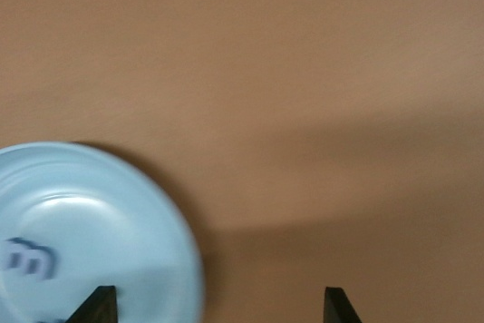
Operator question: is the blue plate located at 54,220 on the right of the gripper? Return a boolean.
false
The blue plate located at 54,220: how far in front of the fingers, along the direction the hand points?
10 centimeters.
